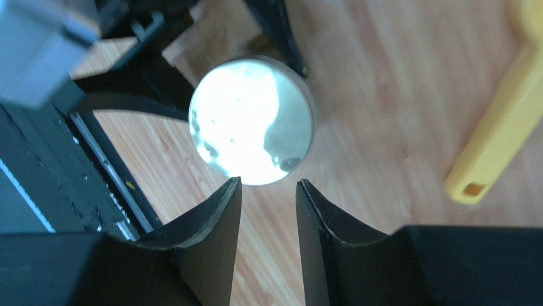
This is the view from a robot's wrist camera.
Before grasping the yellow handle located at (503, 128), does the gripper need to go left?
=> no
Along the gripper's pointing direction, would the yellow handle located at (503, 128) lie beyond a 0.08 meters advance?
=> no
